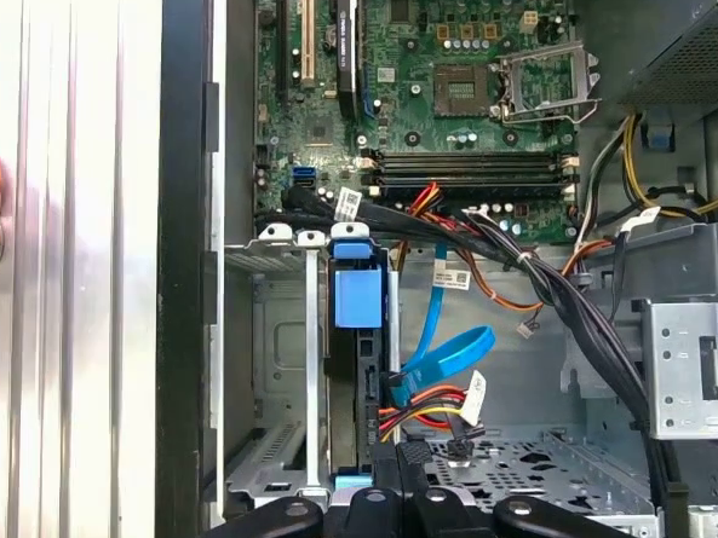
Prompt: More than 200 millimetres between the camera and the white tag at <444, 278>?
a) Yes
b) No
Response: a

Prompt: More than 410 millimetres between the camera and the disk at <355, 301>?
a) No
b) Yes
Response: a

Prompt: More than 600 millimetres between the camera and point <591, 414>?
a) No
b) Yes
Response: a

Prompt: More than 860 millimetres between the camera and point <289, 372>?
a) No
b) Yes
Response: a

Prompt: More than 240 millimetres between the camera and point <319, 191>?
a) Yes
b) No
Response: a

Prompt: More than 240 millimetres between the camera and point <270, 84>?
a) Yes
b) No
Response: a

